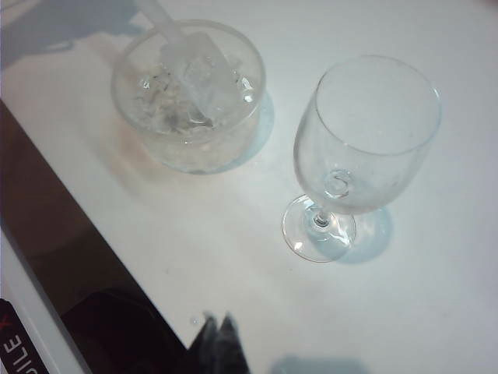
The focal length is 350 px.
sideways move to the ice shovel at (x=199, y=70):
Left by 2.3 inches.
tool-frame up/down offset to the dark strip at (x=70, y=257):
Down by 7.7 inches.
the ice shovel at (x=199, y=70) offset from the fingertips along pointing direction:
13.2 inches.
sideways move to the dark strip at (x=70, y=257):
Left by 7.9 inches.
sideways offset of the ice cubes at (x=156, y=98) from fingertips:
Left by 4.4 inches.
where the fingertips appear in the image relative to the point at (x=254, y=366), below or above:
Above.
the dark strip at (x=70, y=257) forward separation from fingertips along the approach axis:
9.2 inches.
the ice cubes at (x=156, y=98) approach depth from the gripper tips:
13.3 inches.
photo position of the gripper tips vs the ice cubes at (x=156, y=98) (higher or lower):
Lower.
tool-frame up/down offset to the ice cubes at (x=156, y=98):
Down by 1.8 inches.
